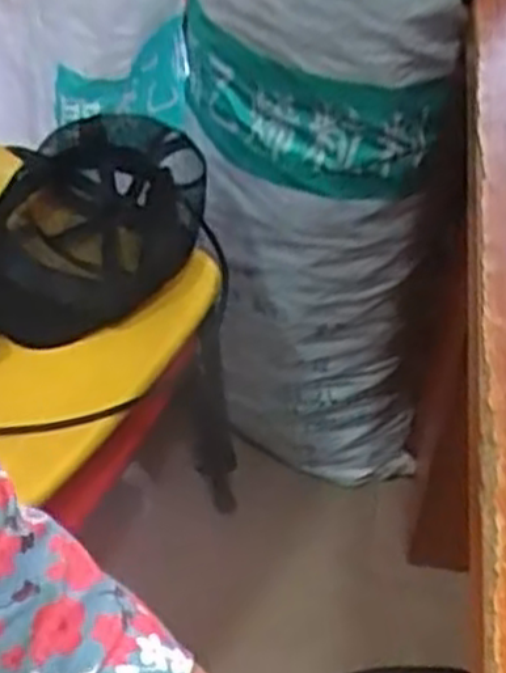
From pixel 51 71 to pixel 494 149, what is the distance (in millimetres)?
483

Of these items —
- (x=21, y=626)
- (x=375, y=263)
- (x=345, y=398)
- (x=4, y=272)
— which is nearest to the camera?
(x=21, y=626)

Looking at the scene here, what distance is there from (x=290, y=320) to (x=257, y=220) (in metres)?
0.128

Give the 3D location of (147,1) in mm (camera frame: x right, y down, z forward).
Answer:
(-94, -294, 889)

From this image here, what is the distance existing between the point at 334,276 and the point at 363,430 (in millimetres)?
262

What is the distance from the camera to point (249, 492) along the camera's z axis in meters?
1.223

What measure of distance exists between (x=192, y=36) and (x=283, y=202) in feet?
0.590

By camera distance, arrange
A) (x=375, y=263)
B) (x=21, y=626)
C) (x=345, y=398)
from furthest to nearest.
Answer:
(x=345, y=398) > (x=375, y=263) > (x=21, y=626)

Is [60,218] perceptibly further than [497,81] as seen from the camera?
Yes

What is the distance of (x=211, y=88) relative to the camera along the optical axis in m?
0.917

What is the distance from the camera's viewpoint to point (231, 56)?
0.898m

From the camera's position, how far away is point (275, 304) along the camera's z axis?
3.345 ft

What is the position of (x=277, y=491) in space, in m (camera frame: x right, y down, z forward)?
(0.029, 0.191, 1.220)

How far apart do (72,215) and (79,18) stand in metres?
0.197

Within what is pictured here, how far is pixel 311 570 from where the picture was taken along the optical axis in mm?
1207

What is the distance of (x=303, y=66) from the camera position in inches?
34.14

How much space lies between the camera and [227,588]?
1.216 meters

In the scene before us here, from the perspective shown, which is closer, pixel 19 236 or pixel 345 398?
pixel 19 236

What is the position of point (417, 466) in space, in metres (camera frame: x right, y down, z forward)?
(0.192, 0.153, 1.173)

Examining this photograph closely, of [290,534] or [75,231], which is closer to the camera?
[75,231]

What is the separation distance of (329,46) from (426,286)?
1.027 ft

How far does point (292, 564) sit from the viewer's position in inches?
47.62

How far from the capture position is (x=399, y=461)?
1.207 metres
